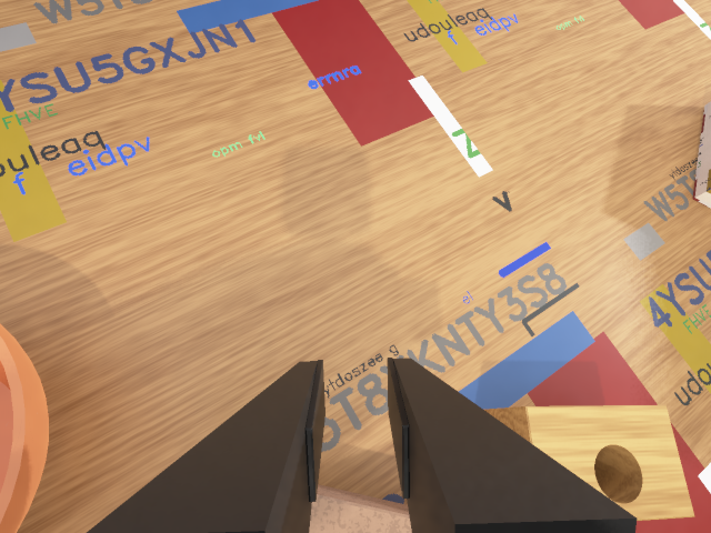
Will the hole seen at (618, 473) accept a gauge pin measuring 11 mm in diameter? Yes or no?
Yes.
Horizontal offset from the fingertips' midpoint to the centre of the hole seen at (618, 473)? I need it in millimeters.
106
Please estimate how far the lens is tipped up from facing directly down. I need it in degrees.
23
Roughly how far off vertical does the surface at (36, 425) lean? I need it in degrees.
7
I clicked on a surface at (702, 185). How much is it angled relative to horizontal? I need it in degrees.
90
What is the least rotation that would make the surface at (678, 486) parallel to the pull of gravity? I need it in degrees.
90
